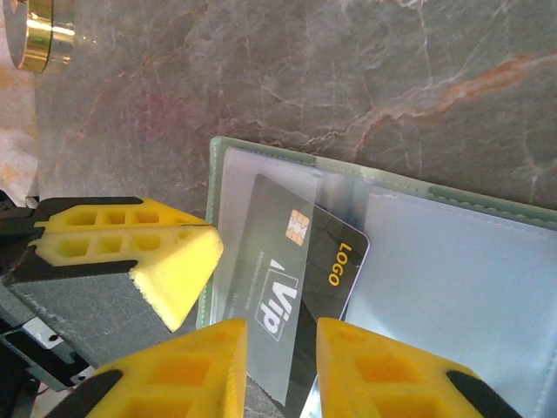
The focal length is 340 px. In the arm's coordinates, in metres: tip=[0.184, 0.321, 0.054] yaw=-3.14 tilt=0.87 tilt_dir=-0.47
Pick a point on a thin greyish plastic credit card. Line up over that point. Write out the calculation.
Thin greyish plastic credit card: at (300, 256)
Going straight down, the gripper lands at: (344, 306)
Error right in the image ≈ -0.020 m
Error up in the image ≈ 0.014 m
Image right, in the arm's axes = (cos(yaw), sin(yaw)) = (cos(-3.14), sin(-3.14)) = (-1.000, -0.002)
Image up, in the arm's axes = (-sin(yaw), cos(yaw)) = (0.002, -1.000)
Move = error right × image right + error up × image up = -0.020 × (-1.000, -0.002) + 0.014 × (0.002, -1.000) = (0.020, -0.014) m
Target = tip + move = (0.184, 0.321) + (0.020, -0.014) = (0.204, 0.307) m
Distance to move = √(0.020² + (-0.014)²) = 0.024 m
Lined up to begin with (within 0.02 m)? 0.024 ≥ 0.02, so no
